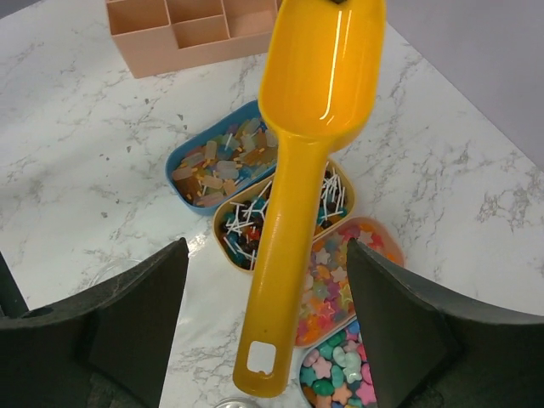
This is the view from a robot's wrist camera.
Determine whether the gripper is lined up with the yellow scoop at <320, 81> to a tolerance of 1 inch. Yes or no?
No.
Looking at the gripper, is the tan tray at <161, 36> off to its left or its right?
Left.
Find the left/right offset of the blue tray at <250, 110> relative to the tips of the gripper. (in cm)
Left 2.5 centimetres.
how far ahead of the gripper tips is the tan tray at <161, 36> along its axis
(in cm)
40.7 centimetres.
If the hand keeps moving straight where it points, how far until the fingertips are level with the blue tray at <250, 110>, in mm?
338 millimetres.
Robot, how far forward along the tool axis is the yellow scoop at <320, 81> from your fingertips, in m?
0.094 metres.
